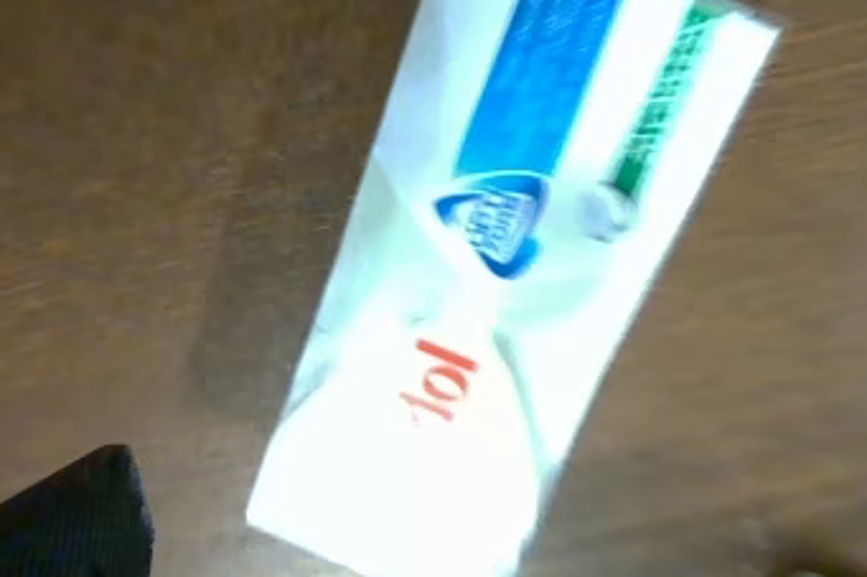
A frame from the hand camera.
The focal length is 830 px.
Question: Still short of the white Panadol box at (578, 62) after the jaws advance 0.87 in straight ahead?
Answer: yes

